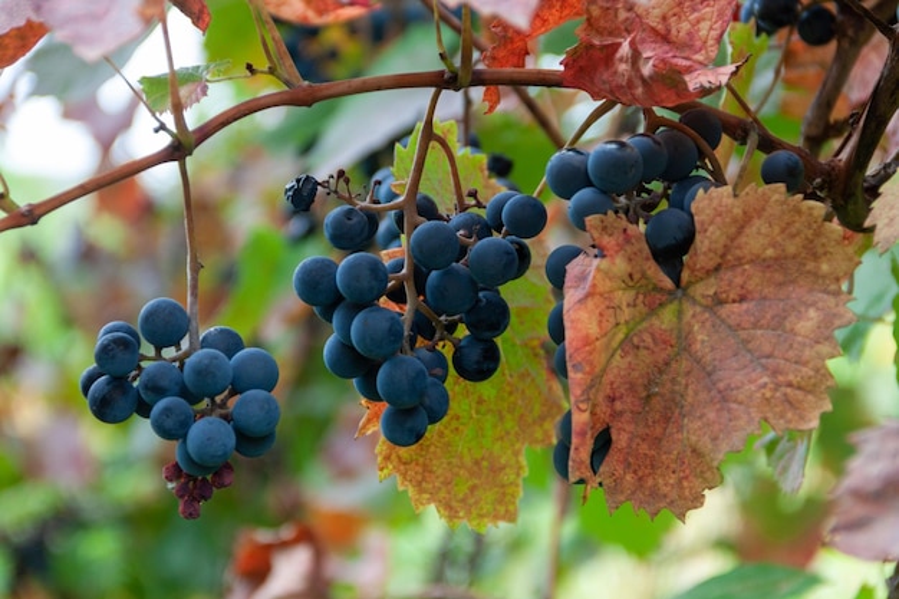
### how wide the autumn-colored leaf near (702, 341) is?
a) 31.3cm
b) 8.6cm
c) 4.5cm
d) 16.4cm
b

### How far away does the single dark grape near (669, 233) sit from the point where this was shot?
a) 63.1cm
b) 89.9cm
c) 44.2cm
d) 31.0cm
c

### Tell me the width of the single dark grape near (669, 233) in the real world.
1.6cm

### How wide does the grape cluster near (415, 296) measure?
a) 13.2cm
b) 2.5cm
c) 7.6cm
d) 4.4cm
c

